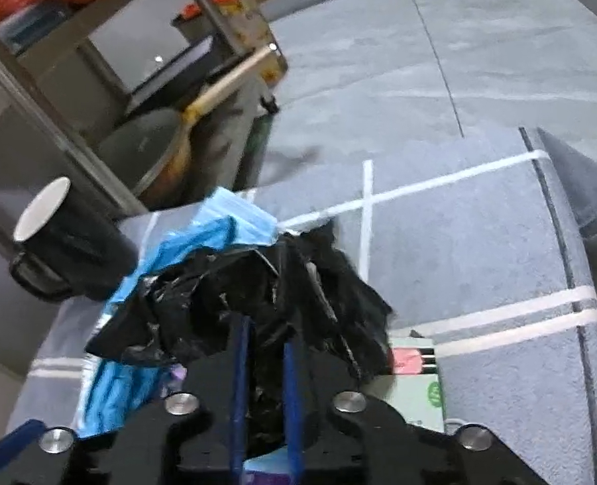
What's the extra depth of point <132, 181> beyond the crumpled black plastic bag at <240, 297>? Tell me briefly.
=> Something like 17 inches.
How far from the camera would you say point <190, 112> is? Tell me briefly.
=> It's 26 inches away.
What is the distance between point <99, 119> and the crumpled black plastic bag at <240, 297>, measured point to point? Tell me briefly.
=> Straight line: 38 inches.
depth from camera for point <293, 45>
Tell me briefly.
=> The depth is 49 inches.
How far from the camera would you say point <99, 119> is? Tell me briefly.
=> It's about 36 inches away.
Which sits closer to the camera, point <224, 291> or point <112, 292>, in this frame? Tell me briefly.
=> Point <224, 291>.
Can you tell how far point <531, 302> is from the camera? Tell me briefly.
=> About 8 inches.
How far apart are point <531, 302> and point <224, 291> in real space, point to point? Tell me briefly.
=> Around 7 inches, point to point.
